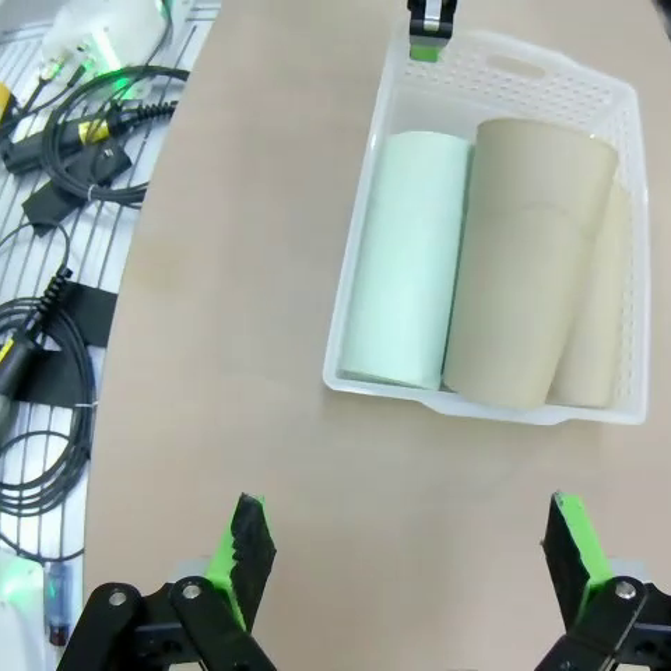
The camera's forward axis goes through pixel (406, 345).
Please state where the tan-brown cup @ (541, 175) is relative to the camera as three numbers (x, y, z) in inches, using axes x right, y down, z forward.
(2.8, -3.7, 9.9)
